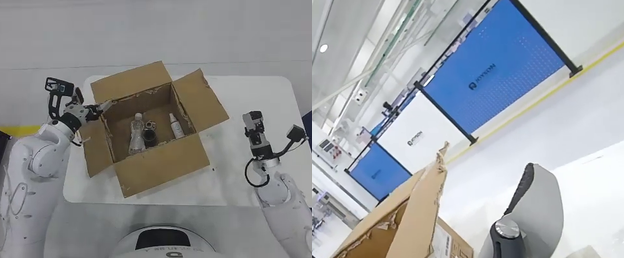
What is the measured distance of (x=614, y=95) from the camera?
73.70 inches

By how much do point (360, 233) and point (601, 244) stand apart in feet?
1.358

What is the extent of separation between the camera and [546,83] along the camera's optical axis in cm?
305.3

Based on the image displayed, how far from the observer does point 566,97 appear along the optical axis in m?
2.437

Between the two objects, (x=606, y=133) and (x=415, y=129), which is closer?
(x=606, y=133)

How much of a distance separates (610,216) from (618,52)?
2.429 meters

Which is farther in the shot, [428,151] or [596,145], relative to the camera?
[428,151]

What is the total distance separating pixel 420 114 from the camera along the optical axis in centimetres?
366.8

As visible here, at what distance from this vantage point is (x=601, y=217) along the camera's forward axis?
1.060 ft

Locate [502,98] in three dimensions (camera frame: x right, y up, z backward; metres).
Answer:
(0.383, 0.353, -3.190)

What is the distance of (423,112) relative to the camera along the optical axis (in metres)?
3.646

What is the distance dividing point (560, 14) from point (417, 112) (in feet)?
7.005

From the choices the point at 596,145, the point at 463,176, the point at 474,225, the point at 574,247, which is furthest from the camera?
the point at 463,176

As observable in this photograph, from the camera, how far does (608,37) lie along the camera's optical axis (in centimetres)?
260.8

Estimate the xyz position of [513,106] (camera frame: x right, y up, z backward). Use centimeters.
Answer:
(52.6, 26.1, -328.6)

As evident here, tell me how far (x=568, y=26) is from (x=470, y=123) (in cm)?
155.1

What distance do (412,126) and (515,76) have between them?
1.725 m

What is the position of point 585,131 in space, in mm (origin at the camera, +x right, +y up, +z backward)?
(761, -28, -1787)

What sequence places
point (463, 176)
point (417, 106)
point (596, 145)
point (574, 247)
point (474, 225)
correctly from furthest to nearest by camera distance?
point (417, 106)
point (463, 176)
point (596, 145)
point (474, 225)
point (574, 247)

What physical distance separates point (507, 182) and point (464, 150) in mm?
1639

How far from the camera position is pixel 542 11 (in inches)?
104.10

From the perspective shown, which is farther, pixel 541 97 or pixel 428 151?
pixel 428 151

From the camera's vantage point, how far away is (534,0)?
8.606 feet
